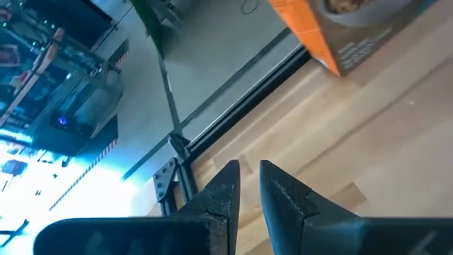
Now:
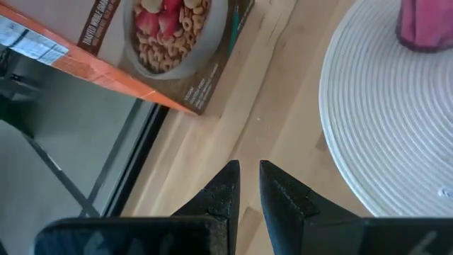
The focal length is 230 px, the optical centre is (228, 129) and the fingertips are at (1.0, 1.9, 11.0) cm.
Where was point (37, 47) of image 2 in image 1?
out of view
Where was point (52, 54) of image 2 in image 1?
out of view
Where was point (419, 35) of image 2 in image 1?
out of view
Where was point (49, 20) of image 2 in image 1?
out of view
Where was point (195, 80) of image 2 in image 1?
[359, 35]
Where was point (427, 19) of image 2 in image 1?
out of view
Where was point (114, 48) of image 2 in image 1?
out of view
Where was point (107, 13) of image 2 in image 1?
out of view
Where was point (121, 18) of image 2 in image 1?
out of view
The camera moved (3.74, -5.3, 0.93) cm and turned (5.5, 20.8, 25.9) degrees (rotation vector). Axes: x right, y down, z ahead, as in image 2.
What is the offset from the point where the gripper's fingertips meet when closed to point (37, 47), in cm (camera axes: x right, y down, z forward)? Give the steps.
Same point in image 1: out of view, so can't triangulate
Depth by eye ≈ 18.6 cm
Right of the camera ≈ -15.7 cm
Down from the camera ≈ -6.7 cm
Offset = (right, down, depth) - fingertips = (-15.7, -6.7, 18.6) - (1.0, 1.9, 11.0) = (-16.7, -8.6, 7.6) cm
Would closing now pinch that exact spot? no
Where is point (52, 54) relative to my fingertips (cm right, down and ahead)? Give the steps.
Same point in image 1: out of view, so can't triangulate
Depth by eye ≈ 19.4 cm
Right of the camera ≈ -15.1 cm
Down from the camera ≈ -6.5 cm
Offset = (right, down, depth) - fingertips = (-15.1, -6.5, 19.4) - (1.0, 1.9, 11.0) = (-16.1, -8.4, 8.4) cm
Would closing now pinch that exact spot? no
